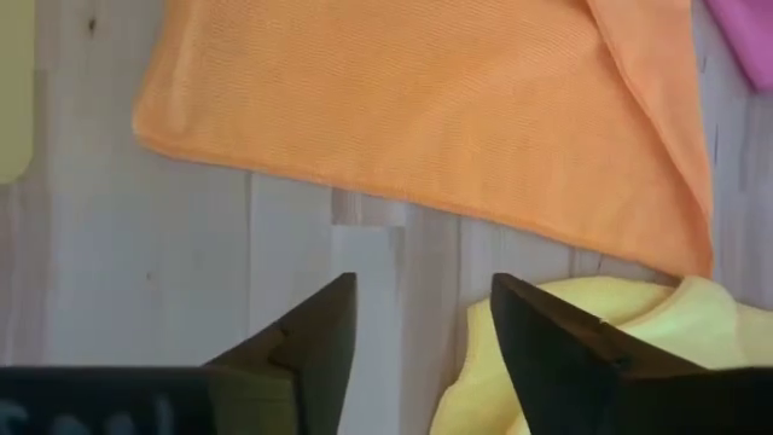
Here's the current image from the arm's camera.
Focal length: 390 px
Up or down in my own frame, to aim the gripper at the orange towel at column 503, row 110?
up
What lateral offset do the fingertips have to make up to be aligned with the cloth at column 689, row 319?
19 cm right
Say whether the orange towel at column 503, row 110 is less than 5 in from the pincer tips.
no
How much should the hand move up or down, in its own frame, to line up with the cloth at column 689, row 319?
10 cm down
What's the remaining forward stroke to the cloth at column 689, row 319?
roughly 13 cm
